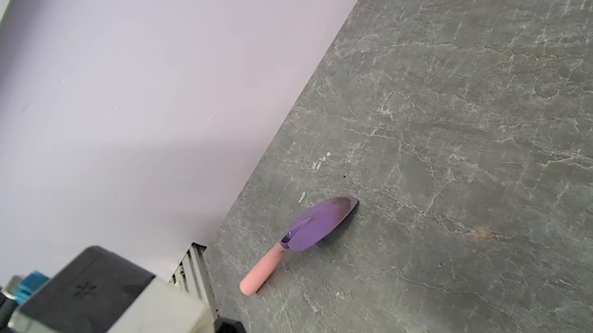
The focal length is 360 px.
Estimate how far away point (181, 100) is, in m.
0.574
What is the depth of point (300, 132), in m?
0.582
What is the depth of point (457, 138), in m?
0.369
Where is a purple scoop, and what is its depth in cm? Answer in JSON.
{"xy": [323, 215], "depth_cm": 44.9}
